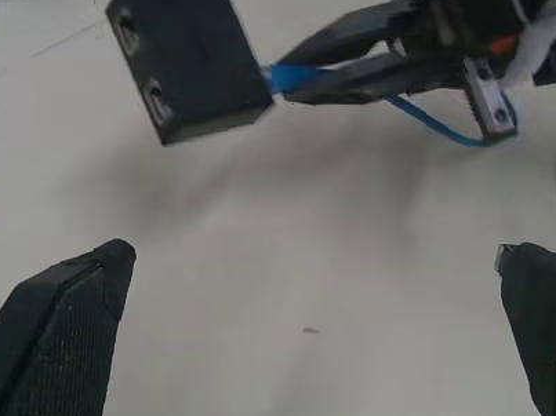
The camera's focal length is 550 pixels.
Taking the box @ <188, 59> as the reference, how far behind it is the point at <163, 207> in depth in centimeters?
4.9
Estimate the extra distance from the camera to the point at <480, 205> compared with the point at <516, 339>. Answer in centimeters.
23.0
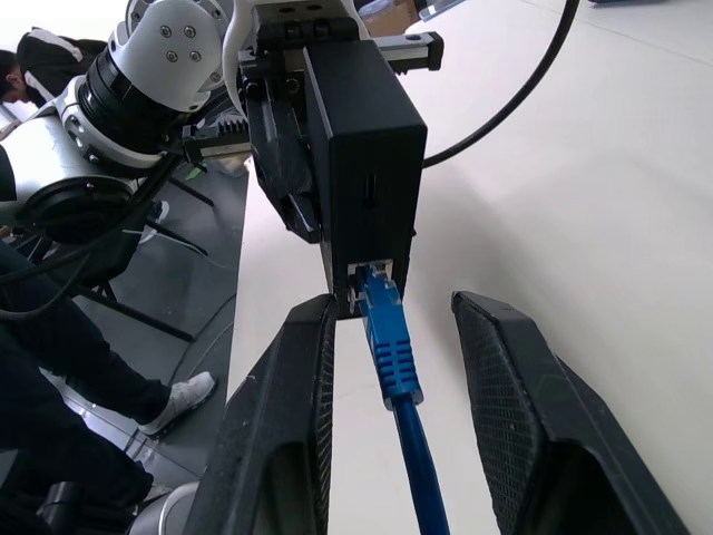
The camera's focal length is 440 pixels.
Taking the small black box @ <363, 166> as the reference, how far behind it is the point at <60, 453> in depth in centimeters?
82.1
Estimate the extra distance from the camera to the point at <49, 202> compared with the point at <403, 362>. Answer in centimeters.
13.6
